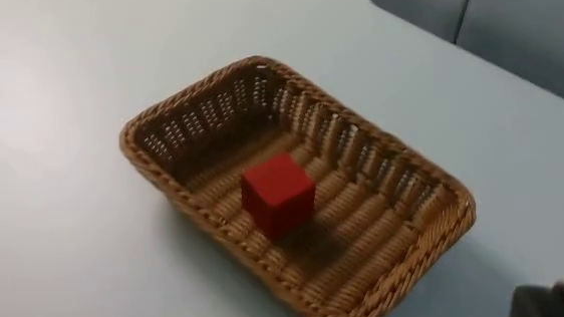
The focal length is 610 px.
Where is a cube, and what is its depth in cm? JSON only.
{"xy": [278, 195], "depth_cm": 53.4}
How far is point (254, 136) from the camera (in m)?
0.64
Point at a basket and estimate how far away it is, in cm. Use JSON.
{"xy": [457, 208], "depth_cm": 51.9}
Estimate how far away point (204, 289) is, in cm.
52.7
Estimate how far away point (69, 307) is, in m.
0.51
